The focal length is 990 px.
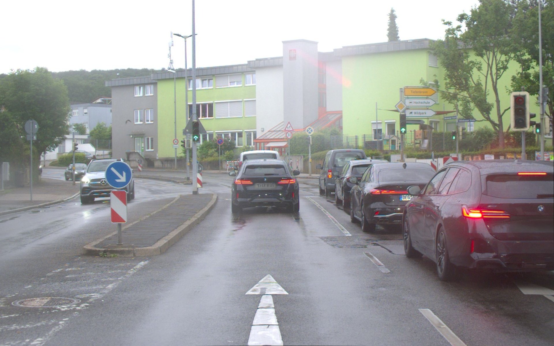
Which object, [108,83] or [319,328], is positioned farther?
[108,83]

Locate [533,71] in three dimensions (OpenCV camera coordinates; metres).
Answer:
(18.51, -6.95, 70.77)

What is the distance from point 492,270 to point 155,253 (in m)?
5.95

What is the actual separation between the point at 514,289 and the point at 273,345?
417 cm

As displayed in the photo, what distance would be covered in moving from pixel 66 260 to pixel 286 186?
39.9 feet

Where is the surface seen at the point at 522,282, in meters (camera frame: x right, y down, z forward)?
(2.86, 1.30, 11.40)

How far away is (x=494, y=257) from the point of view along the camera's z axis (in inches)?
437

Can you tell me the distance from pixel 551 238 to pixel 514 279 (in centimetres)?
62

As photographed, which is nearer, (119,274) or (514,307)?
(514,307)

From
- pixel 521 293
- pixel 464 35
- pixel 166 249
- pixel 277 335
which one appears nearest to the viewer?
pixel 277 335

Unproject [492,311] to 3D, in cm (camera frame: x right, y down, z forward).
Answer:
(244, 159, 1109)

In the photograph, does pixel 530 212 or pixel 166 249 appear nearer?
pixel 530 212

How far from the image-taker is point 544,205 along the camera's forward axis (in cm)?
1114

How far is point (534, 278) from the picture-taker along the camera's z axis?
11456 millimetres

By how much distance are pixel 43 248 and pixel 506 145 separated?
65.6 metres

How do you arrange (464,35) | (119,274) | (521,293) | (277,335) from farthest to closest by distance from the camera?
(464,35) → (119,274) → (521,293) → (277,335)

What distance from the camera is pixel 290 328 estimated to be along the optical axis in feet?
28.9

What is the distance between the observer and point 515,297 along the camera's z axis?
36.4ft

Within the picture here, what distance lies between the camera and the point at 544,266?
11092 millimetres

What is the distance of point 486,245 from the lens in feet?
36.1

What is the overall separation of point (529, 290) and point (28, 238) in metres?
7.76

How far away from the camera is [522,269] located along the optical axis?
1119cm

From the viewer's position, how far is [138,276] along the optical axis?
12.4 metres
